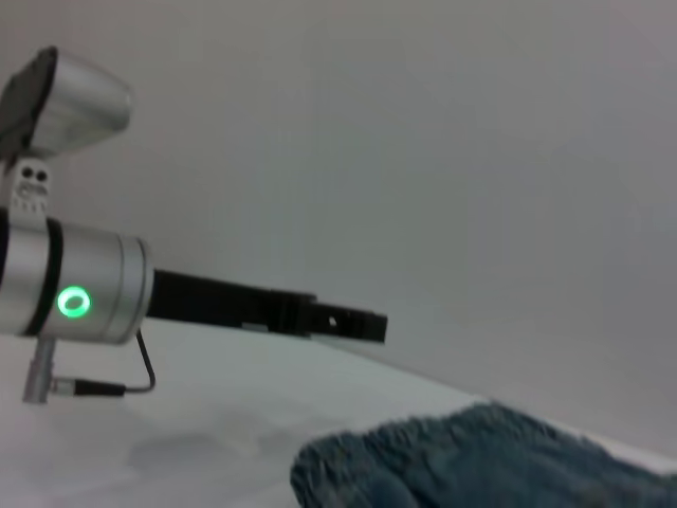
Estimate the real-world distance between the point at x=609, y=70 and the shorts at x=476, y=460.

277 millimeters

Let me know the depth of the point at x=609, y=70.

445 millimeters

Is the point at x=368, y=436 in front of the point at x=496, y=221, as seen from the camera? (Y/N)

Y

Depth of the shorts at x=476, y=460 from the viewer?

399 millimeters

